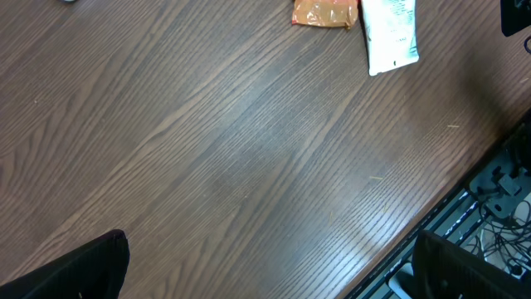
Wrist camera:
**Question:** How far forward along the gripper's pointing direction does the packet at pixel <316, 12> sit relative to the gripper's fingertips? I need it in cm.
**Answer:** 34.9cm

**Question:** If I want the fingers aimed exactly at the packet at pixel <316, 12>, how do I shift them without going forward? I need it in cm.
**Answer:** 6.9cm right / 8.0cm up

